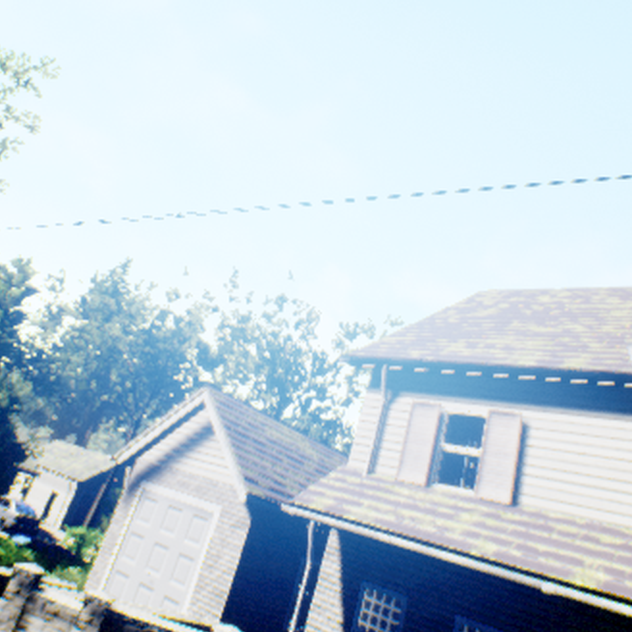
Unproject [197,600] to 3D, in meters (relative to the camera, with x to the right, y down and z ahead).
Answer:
(-2.70, 6.28, 15.22)

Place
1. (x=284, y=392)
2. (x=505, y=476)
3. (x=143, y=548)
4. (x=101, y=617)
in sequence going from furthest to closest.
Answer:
(x=284, y=392) > (x=143, y=548) > (x=505, y=476) > (x=101, y=617)

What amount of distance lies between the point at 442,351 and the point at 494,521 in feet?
12.8

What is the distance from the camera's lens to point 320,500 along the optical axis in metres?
12.9

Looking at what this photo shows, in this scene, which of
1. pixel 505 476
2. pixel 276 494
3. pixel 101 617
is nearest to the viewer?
pixel 101 617

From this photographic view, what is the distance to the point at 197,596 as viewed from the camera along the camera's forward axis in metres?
15.3

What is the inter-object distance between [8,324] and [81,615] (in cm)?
7277

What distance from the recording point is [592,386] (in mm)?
11552

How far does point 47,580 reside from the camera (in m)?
16.8

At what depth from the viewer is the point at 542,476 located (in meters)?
11.5

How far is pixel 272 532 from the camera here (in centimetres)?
1574

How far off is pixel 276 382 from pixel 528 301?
117 ft

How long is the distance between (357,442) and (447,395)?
2340mm

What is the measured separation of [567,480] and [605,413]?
1340 millimetres

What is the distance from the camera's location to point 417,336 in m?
15.7

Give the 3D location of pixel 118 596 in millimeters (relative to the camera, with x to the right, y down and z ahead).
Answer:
(-5024, 6925, 16972)

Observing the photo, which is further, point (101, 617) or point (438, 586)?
point (438, 586)

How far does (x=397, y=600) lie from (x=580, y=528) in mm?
3822

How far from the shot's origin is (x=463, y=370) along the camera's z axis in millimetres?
12969

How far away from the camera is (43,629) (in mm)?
10944

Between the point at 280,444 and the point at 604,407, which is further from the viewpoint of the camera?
the point at 280,444

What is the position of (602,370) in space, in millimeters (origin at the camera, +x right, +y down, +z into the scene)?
(5066, 883, 11307)

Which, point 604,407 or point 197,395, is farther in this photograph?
point 197,395
